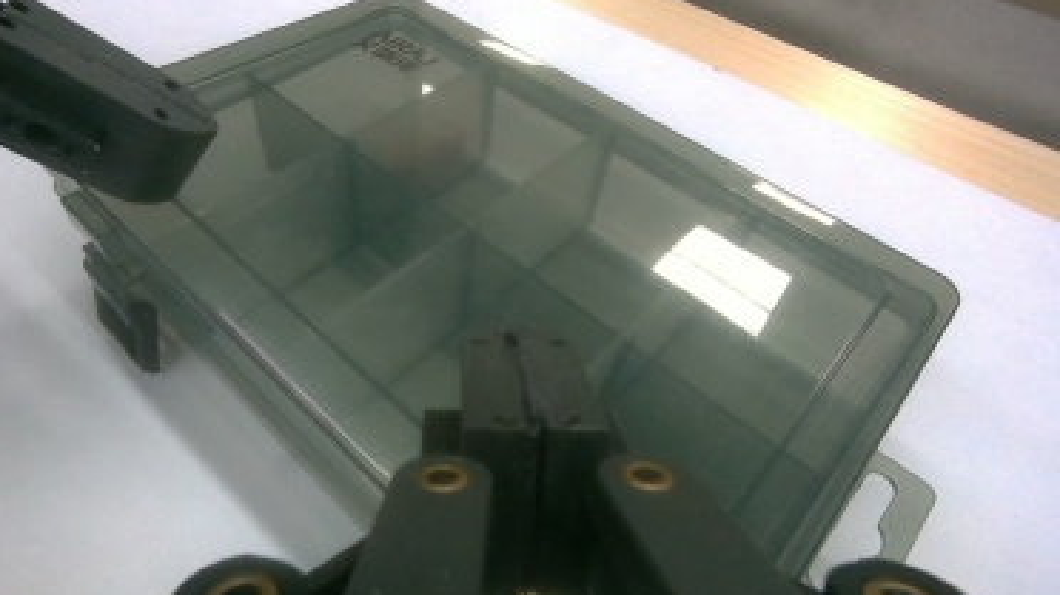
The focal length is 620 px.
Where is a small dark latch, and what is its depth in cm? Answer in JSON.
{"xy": [126, 328], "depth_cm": 16.4}
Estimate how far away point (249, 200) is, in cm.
16.6
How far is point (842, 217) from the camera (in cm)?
23.3
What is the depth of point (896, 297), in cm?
15.0
